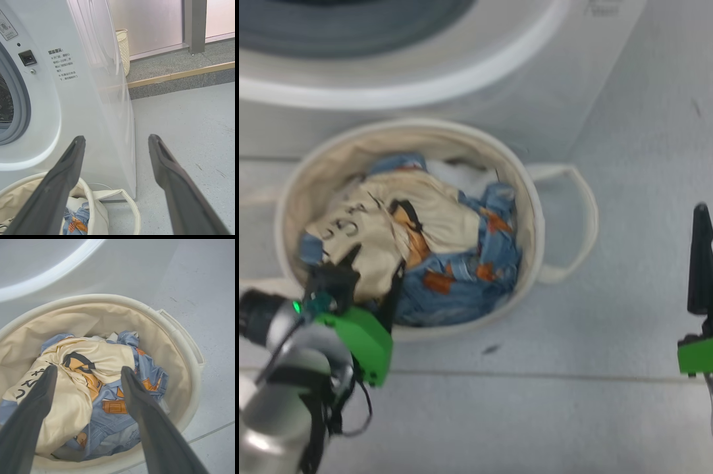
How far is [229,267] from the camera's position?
2.640ft

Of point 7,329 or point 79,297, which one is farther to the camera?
point 79,297

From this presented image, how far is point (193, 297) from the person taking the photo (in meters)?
0.665

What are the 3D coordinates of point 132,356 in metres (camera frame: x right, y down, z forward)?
(0.023, 0.000, 0.261)

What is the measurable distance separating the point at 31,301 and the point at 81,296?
8.4 cm

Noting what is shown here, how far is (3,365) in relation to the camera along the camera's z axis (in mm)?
239

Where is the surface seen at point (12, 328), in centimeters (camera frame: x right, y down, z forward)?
(-16.5, -4.4, 23.1)

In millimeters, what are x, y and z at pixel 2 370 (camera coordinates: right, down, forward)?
(-186, 23, 240)

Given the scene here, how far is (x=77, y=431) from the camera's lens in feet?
0.717

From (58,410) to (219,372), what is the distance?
0.489 m

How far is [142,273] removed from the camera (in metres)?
0.295

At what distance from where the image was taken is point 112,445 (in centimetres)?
24.3

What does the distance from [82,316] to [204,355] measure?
1.356ft

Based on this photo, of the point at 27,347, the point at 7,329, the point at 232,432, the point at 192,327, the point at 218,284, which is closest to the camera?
the point at 7,329

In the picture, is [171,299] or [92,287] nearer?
[92,287]

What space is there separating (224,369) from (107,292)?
1.431 ft

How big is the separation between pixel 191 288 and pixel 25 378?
2.329ft

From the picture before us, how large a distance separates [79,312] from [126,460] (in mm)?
242

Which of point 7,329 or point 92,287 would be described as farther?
point 92,287

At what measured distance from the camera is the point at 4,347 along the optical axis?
23.3cm

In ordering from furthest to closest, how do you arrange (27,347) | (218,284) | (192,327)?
(218,284)
(192,327)
(27,347)

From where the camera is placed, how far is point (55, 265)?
22.7 centimetres

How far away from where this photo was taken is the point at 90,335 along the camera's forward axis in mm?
361
